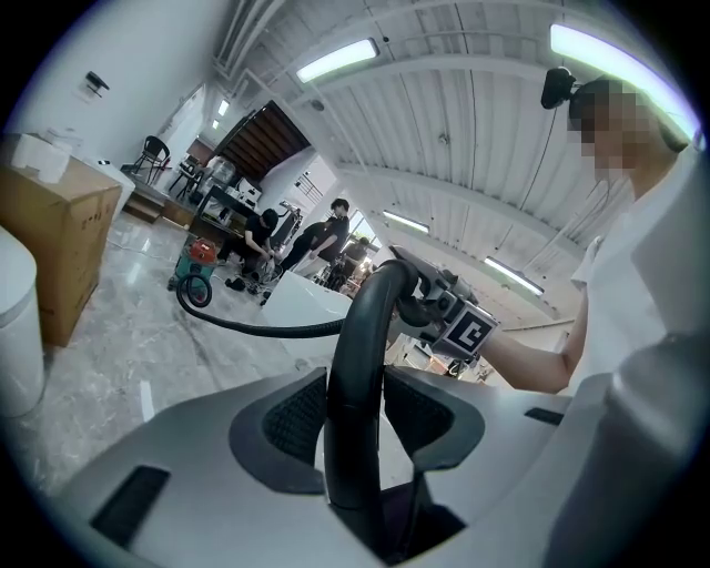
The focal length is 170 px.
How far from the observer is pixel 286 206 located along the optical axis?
3503mm

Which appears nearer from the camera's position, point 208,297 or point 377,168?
point 208,297

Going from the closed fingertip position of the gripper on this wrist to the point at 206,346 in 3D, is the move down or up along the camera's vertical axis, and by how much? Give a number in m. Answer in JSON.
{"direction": "down", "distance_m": 0.350}

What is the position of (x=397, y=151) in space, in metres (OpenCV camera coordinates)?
(0.678, -2.071, 2.114)

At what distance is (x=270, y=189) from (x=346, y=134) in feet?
7.317

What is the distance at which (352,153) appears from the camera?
279.1cm

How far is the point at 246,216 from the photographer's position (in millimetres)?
2266

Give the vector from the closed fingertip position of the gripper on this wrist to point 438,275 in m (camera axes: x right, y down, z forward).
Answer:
(0.125, -0.070, 0.134)

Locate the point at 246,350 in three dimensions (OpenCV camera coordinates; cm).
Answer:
(-83.1, 49.6, 113.8)

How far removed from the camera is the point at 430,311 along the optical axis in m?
0.220

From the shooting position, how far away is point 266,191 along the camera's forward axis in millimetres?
3396

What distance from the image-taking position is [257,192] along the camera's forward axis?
3.216 m

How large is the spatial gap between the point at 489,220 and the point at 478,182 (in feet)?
2.311

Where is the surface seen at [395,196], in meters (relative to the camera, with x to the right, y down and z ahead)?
(0.924, -1.972, 3.370)

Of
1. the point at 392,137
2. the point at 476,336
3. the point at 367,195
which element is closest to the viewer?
the point at 476,336

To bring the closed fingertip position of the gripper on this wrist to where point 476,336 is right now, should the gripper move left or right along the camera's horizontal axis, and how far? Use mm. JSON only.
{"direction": "right", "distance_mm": 148}

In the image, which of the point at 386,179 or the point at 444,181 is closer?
the point at 444,181

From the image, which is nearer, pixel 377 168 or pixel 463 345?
pixel 463 345

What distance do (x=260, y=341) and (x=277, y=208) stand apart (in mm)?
3134

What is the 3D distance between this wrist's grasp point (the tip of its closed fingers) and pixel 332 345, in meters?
1.864

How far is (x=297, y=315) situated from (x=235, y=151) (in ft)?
14.651

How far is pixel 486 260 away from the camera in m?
2.459

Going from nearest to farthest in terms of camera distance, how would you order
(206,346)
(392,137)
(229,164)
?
(206,346) < (392,137) < (229,164)

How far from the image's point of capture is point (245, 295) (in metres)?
1.797

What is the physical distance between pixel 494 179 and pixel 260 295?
10.836 feet

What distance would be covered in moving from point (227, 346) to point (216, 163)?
145.89 inches

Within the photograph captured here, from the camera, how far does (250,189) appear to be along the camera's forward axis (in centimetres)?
303.8
